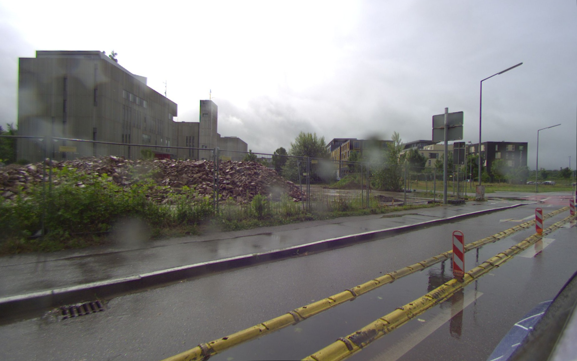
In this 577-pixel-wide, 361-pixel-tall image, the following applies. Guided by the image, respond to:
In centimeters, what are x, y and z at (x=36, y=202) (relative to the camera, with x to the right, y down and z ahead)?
(-477, 47, 574)

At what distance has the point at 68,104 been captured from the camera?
61.1m

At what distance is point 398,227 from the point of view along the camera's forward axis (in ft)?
29.0

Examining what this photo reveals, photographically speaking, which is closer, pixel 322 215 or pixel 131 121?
pixel 322 215

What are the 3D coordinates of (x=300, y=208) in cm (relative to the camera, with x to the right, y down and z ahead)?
(52, 98, 978)

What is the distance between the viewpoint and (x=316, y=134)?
49843mm

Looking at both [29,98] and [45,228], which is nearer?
[45,228]

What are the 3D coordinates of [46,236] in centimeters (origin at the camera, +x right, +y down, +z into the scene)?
(-427, 103, 534)

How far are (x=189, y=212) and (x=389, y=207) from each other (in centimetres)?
910

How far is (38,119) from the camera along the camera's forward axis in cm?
6143

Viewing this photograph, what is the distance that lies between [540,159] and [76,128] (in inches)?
3174

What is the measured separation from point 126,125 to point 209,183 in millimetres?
65307

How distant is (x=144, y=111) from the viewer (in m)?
78.3

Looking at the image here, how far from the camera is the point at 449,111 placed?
639 inches

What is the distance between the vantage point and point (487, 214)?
13281 mm

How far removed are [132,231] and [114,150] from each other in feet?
224

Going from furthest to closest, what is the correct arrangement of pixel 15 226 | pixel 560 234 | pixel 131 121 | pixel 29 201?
pixel 131 121, pixel 560 234, pixel 29 201, pixel 15 226

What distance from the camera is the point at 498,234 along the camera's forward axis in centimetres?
796

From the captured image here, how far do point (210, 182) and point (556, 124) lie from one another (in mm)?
46935

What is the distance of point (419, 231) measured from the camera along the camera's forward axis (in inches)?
350

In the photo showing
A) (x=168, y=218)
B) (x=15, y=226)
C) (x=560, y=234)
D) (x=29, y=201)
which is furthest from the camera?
(x=560, y=234)

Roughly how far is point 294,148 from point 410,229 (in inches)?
1683

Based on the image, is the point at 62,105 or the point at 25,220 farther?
the point at 62,105
